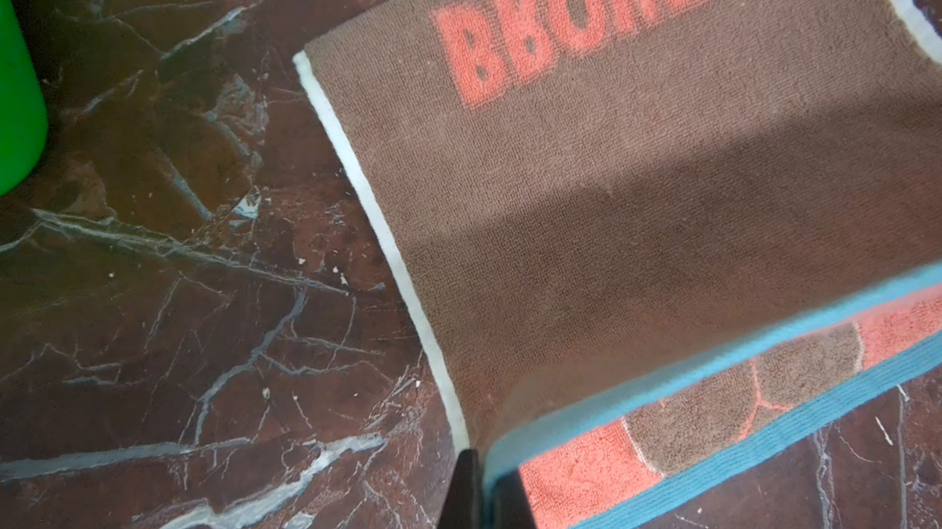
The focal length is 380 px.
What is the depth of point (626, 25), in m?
0.174
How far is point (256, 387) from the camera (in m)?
0.171
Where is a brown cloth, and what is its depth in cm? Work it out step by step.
Pixel: (659, 130)
Opposite edges: (382, 244), (920, 24)
Size in the image = √((920 − 382)² + (244 − 24)²) = 581 px
Physical size ≈ 27.5 cm
Distance = focal length × physical size / size in the image = 380 × 27.5 / 581 = 18.0 cm
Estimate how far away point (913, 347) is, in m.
0.185
